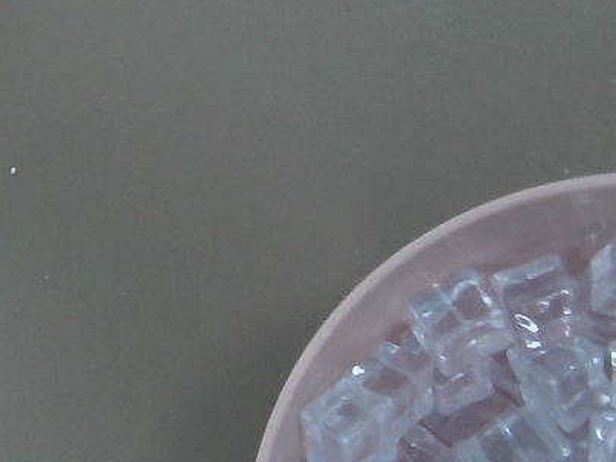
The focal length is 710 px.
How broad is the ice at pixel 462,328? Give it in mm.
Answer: 26 millimetres
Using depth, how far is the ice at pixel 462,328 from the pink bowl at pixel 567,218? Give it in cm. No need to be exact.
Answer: 4 centimetres
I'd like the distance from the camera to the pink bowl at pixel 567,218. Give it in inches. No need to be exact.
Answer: 8 inches
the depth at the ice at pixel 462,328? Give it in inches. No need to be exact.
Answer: 8 inches
